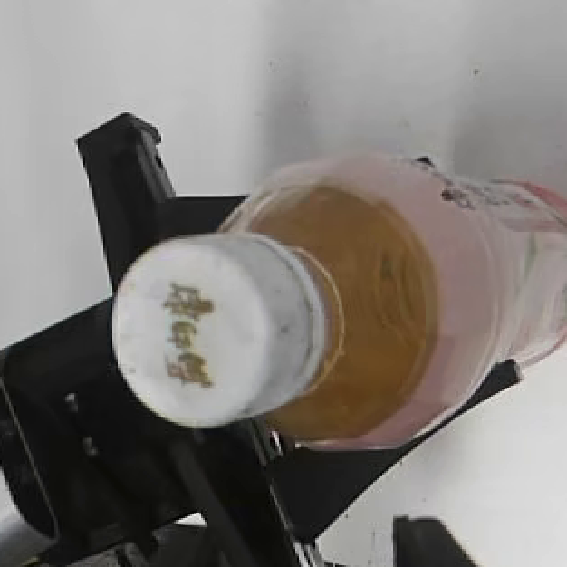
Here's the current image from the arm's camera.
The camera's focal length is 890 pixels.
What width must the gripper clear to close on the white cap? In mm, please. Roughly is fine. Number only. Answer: 31
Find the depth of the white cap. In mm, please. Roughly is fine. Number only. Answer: 122
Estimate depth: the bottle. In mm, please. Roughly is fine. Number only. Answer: 143
